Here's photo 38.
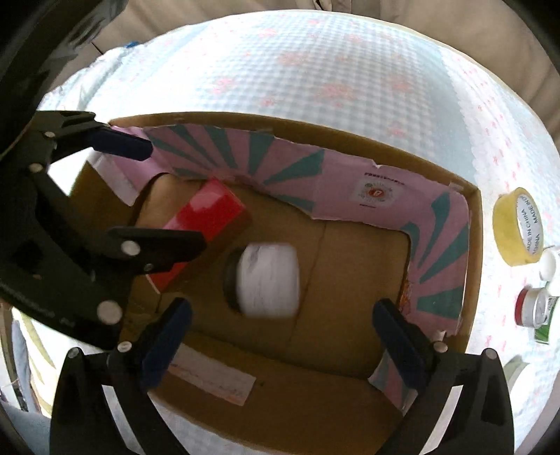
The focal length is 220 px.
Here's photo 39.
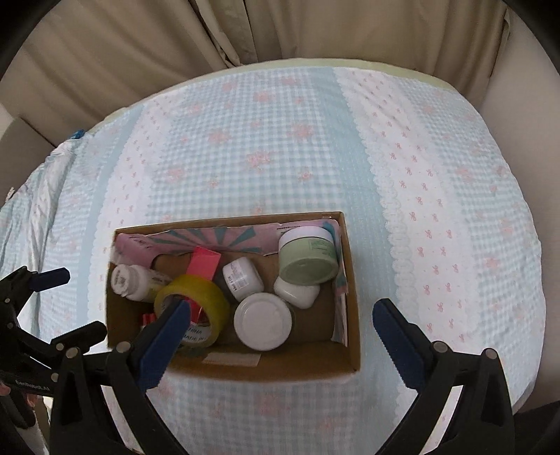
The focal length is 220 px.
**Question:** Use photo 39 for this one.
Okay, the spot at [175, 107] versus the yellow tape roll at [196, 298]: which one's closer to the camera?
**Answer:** The yellow tape roll at [196, 298]

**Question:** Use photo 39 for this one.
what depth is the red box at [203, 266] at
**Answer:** 259 millimetres

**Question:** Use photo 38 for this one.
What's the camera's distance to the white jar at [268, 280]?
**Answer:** 129 millimetres

